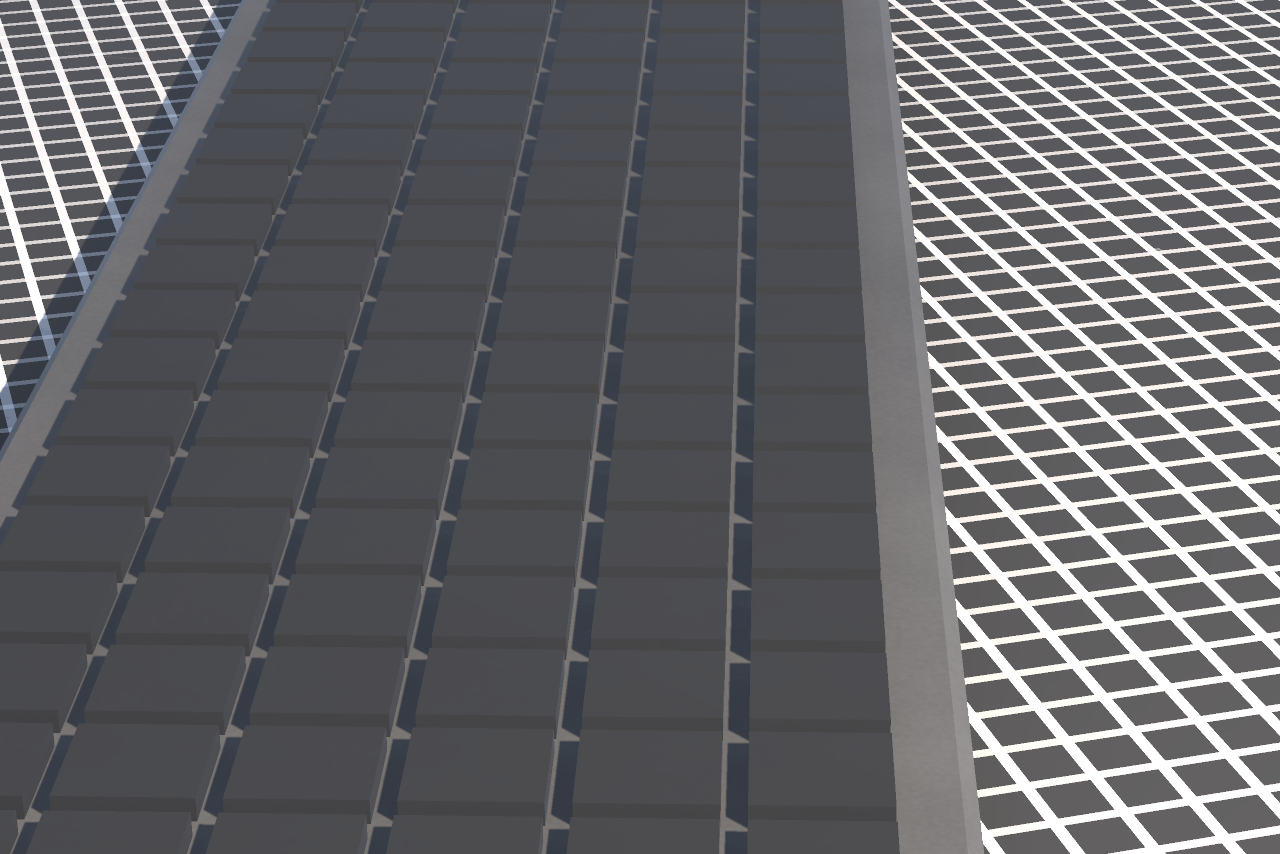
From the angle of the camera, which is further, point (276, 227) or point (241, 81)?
point (241, 81)

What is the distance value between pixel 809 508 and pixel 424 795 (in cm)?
8.6

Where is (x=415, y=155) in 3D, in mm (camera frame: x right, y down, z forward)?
(-39, -47, 546)

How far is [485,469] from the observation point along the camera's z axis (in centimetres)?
42.1

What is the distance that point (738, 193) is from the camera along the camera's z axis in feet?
1.70

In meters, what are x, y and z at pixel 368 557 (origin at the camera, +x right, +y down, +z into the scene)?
(-0.034, 0.016, 0.398)

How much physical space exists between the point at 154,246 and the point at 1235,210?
0.19 metres

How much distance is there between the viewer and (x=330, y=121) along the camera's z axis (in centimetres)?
55.4

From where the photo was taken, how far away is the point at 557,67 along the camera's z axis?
1.906 feet

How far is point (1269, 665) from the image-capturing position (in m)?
0.41

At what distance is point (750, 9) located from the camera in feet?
2.05

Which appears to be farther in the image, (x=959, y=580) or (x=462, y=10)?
(x=462, y=10)

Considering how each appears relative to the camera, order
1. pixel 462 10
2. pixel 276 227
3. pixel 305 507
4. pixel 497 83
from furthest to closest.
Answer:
pixel 462 10 > pixel 497 83 > pixel 276 227 > pixel 305 507

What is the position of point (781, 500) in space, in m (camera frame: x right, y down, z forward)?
(0.018, 0.010, 0.412)

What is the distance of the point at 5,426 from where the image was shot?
477 mm

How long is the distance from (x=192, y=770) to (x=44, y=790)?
17 mm

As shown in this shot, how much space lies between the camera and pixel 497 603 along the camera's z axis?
386 mm

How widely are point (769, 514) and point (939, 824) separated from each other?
2.89 inches

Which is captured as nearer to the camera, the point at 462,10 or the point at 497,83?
the point at 497,83

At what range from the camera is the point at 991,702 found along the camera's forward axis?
1.303 feet

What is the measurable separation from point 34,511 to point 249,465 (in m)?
0.03

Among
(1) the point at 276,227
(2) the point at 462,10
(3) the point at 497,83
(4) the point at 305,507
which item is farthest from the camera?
(2) the point at 462,10

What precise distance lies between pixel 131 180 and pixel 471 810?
0.852 ft
